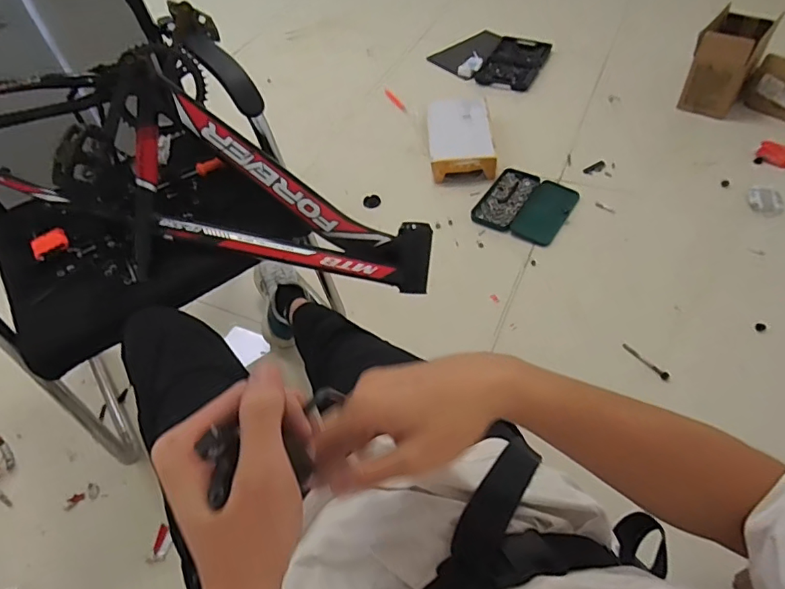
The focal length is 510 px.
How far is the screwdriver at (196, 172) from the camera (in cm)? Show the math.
Edge pixels: (159, 184), (225, 164)
Real size parallel to the image plane ≈ 13.2 cm
Apparent size = √((225 - 159)² + (184 - 164)²) = 69 px
Depth = focal length · real size / apparent size = 510 · 13.2 / 69 = 97.6 cm
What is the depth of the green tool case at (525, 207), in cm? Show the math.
Edge pixels: (484, 194), (565, 223)
Real size parallel to the image plane ≈ 25.7 cm
Apparent size = √((565 - 484)² + (223 - 194)²) = 86 px
Depth = focal length · real size / apparent size = 510 · 25.7 / 86 = 152.4 cm
